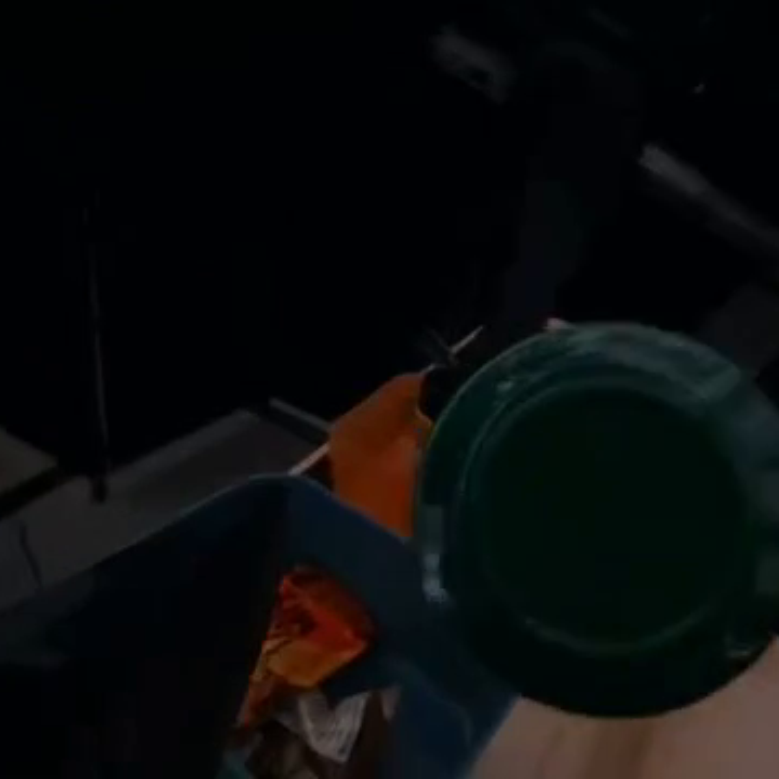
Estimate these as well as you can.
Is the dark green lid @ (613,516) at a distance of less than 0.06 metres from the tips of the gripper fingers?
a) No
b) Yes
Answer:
b
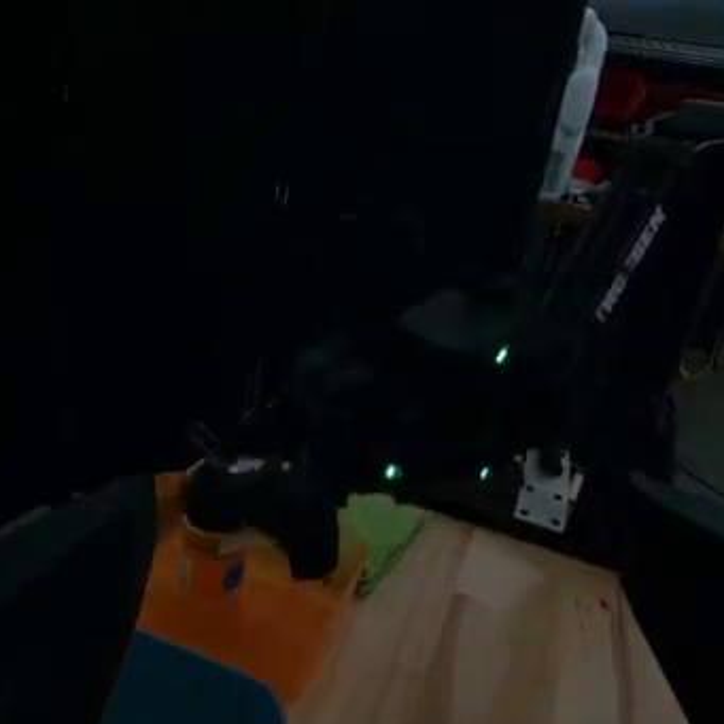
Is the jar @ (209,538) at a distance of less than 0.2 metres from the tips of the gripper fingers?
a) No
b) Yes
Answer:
a
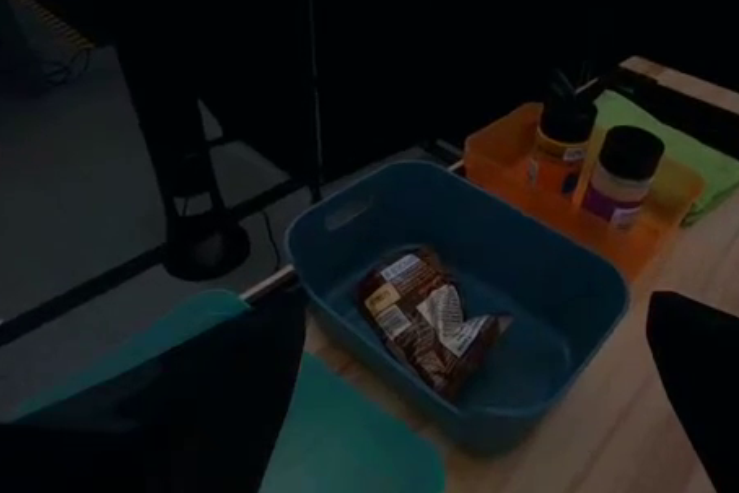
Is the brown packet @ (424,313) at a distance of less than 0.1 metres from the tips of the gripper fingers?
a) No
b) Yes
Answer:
a
